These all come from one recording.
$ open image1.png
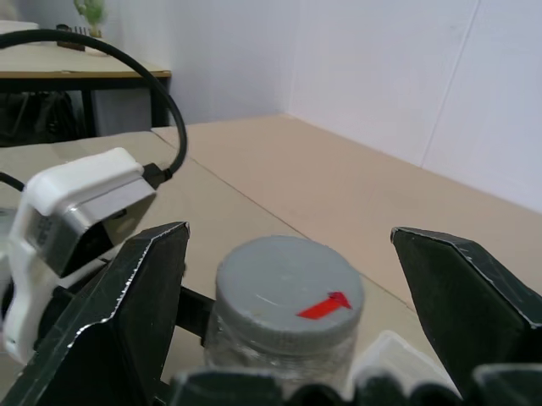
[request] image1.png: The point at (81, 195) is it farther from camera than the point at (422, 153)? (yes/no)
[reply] no
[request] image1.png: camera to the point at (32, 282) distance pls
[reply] Maybe 132 mm.
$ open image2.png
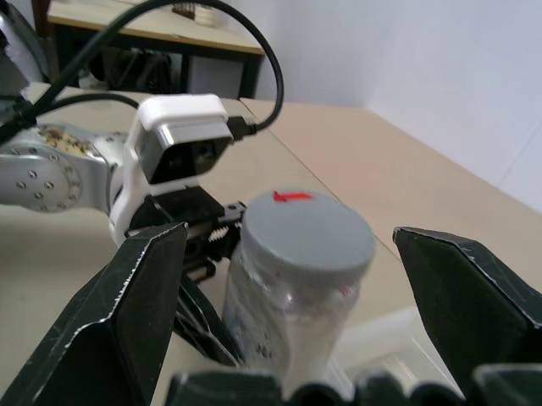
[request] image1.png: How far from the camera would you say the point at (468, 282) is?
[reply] It's 69 mm away.
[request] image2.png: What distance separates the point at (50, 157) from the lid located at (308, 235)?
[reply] Somewhere around 187 mm.
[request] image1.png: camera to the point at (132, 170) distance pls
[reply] Approximately 127 mm.
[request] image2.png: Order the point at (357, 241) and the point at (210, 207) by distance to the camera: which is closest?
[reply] The nearer one is the point at (357, 241).
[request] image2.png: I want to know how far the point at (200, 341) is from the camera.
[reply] The point at (200, 341) sits about 153 mm away.
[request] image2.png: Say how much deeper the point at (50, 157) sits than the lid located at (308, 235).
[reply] 96 mm farther.
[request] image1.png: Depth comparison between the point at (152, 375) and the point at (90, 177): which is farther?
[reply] Farther: the point at (90, 177)
